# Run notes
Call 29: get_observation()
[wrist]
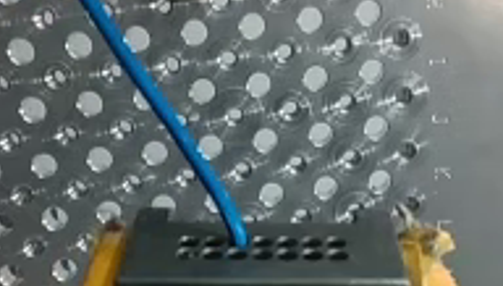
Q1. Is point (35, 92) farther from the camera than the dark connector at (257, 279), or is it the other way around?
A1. Point (35, 92)

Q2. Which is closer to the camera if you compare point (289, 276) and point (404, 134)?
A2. Point (289, 276)

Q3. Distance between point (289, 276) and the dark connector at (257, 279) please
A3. Approximately 0.5 centimetres

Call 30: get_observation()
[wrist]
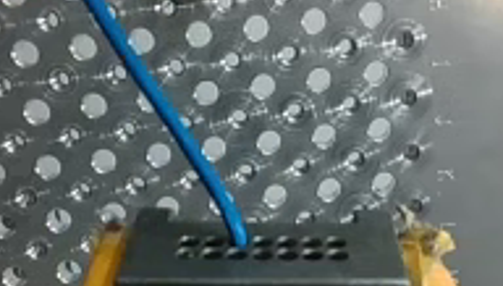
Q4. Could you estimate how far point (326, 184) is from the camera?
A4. Approximately 28.9 centimetres

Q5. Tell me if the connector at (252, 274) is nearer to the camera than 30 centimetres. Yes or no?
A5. Yes

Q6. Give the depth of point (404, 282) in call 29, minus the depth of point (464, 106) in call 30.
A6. -17.1 centimetres

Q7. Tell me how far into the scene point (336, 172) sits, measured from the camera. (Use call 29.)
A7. Approximately 28.8 centimetres

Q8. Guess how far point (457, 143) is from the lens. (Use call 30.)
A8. Approximately 28.6 centimetres

